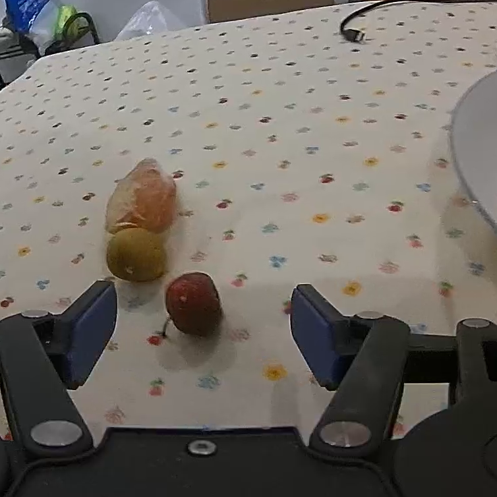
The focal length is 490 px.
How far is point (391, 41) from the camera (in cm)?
38.2
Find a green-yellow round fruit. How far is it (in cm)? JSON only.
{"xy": [137, 254], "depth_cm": 21.1}
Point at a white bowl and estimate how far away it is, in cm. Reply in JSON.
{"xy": [492, 109], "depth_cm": 21.6}
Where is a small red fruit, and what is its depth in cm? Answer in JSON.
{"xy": [193, 303], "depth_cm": 18.0}
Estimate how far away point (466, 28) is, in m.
0.380
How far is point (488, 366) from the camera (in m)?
0.076
